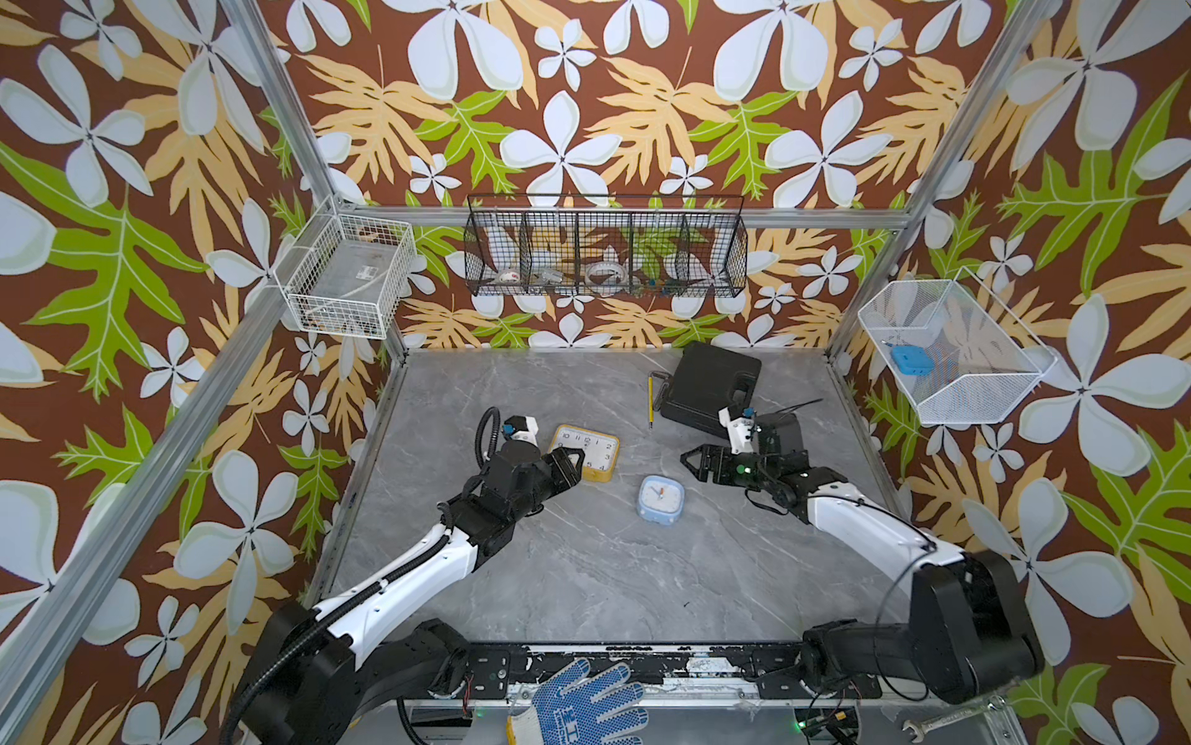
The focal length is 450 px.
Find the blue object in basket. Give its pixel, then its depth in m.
(915, 361), 0.845 m
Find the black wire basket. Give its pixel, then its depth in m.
(660, 246), 0.982 m
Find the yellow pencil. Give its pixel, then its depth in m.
(651, 386), 1.150 m
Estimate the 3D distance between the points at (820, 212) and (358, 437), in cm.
114.5
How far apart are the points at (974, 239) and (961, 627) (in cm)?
70.5
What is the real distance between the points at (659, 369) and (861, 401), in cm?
51.7
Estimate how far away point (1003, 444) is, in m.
0.74
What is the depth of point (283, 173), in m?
0.81
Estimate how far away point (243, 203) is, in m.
0.71
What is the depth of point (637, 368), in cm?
119.3
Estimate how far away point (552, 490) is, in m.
0.73
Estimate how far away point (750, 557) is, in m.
0.89
